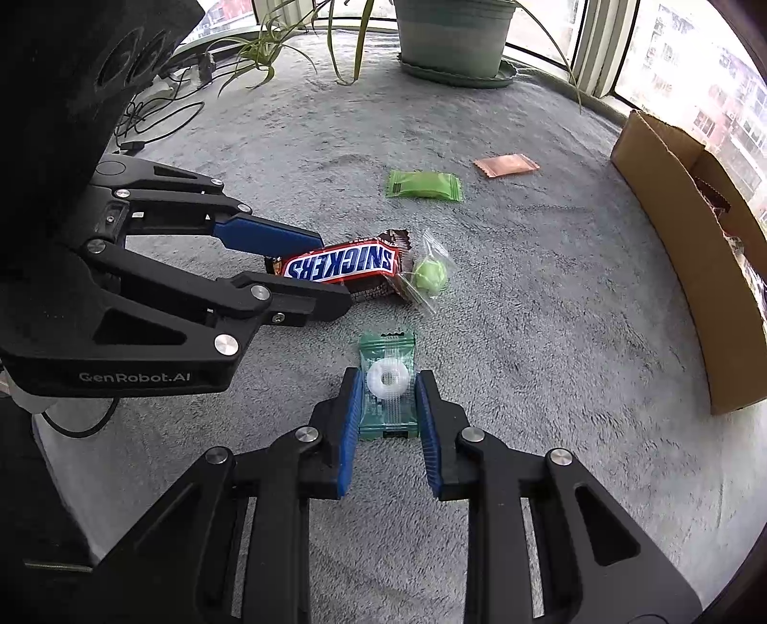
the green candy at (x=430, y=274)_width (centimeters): 1.7
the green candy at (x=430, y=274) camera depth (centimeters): 13.8
